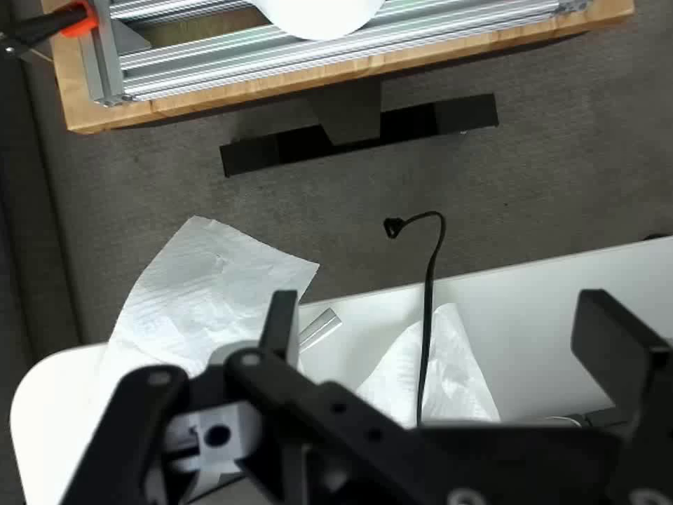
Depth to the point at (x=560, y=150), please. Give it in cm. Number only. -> 125
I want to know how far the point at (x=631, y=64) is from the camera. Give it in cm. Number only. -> 124
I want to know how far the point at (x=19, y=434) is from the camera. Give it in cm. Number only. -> 55
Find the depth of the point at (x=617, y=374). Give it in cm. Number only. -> 14
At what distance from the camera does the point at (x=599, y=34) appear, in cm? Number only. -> 124
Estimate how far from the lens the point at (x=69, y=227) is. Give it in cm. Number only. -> 135
